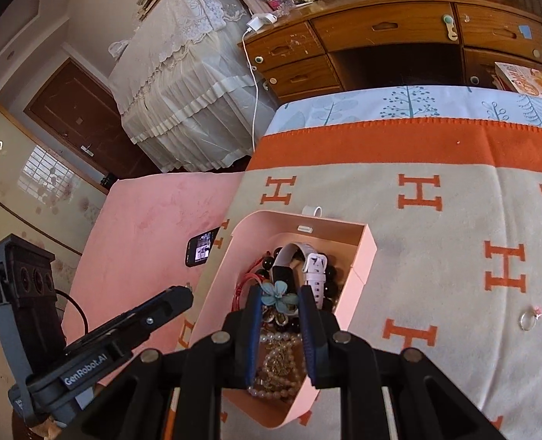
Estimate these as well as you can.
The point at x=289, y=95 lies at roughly 99.0 cm from the camera.
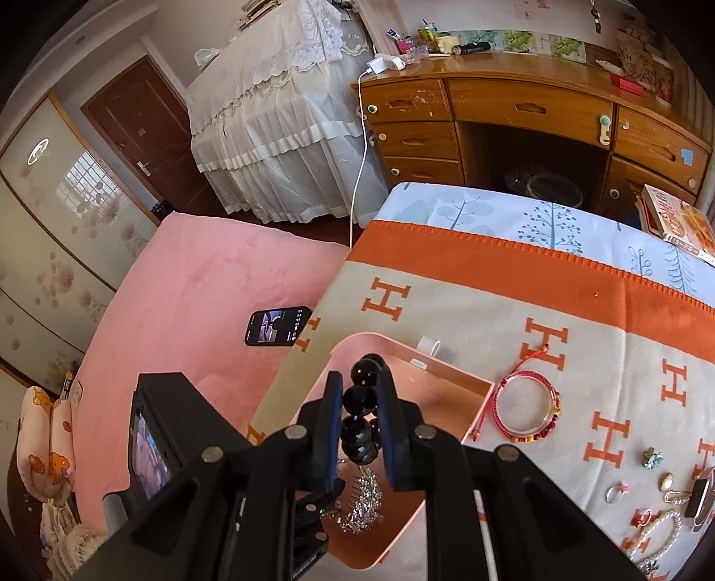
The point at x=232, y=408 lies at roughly 47.3 cm from the camera.
